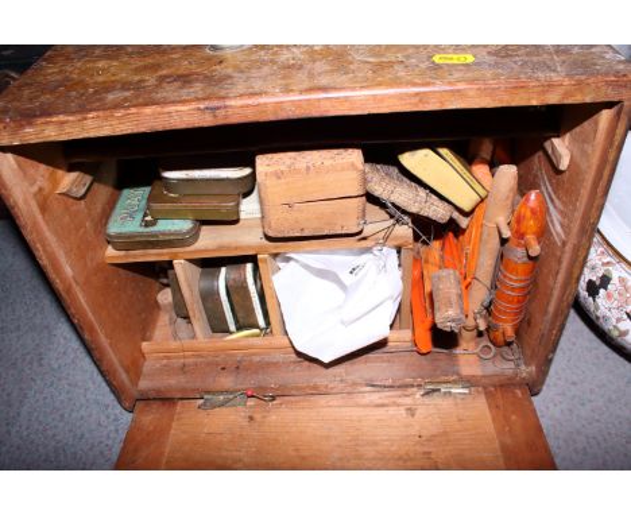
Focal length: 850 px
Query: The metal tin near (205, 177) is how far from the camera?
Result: 975 millimetres.
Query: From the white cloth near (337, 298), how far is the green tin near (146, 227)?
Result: 245 millimetres.
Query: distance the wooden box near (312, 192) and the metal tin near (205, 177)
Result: 137 millimetres.
